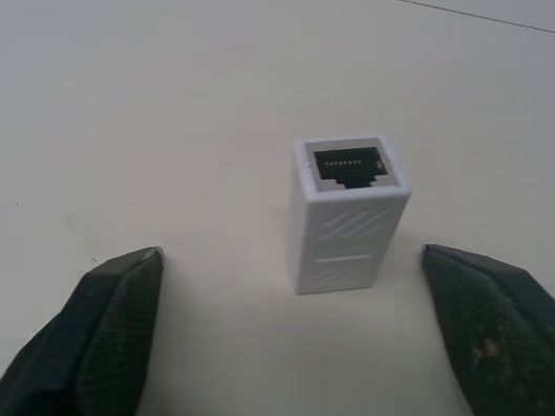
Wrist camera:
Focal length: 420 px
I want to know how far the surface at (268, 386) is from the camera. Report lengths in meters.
0.083m, roughly.

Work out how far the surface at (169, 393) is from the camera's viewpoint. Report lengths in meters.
0.079m, roughly.

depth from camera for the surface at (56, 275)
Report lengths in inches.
The camera is 3.7in from the surface at (56, 275).

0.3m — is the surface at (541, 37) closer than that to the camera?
yes

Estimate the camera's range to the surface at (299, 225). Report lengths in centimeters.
The surface at (299, 225) sits about 8.1cm away.

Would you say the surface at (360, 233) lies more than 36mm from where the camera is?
yes

